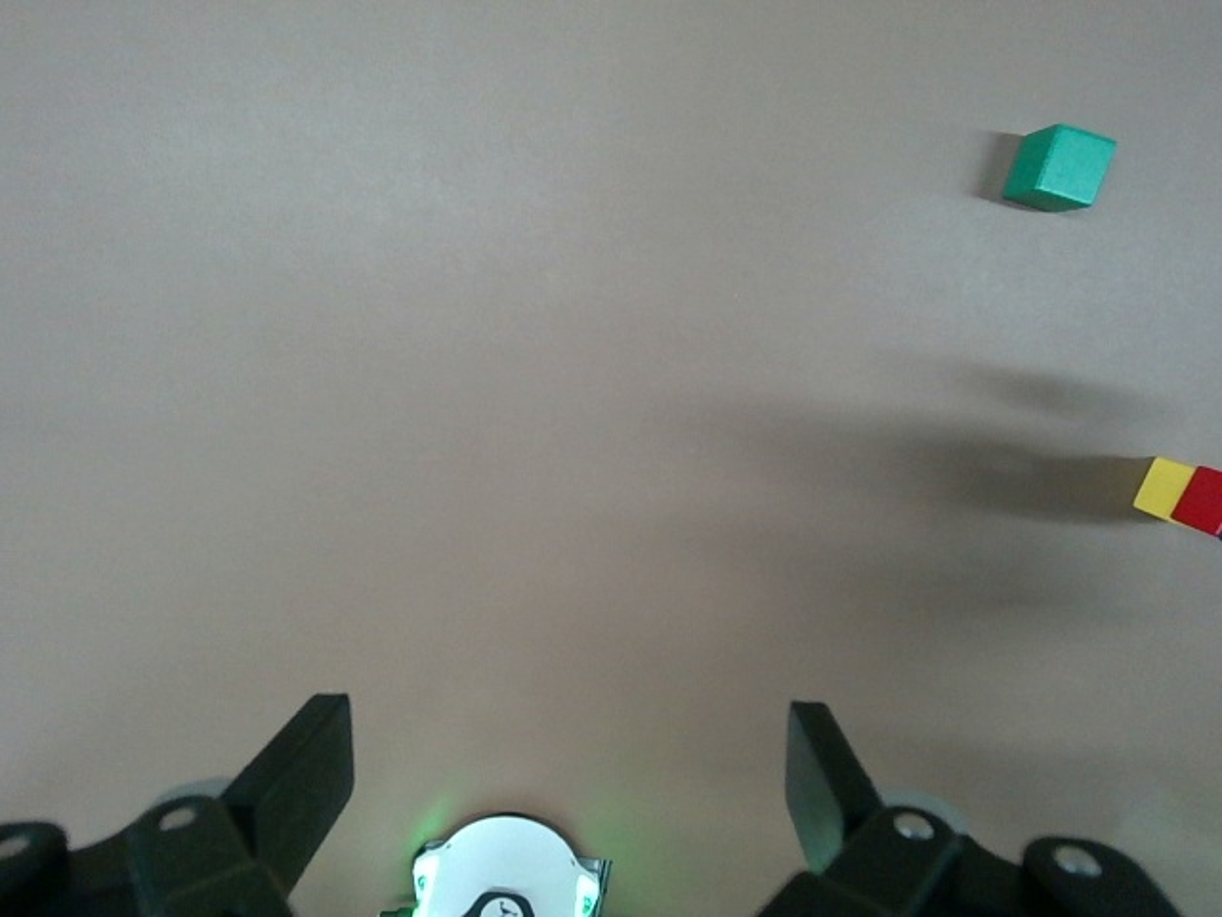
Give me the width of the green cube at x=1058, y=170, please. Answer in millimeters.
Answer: 65
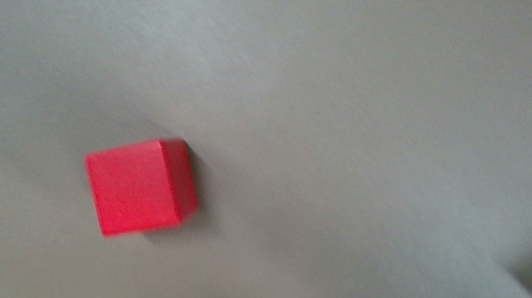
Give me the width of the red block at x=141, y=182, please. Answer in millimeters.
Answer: 64
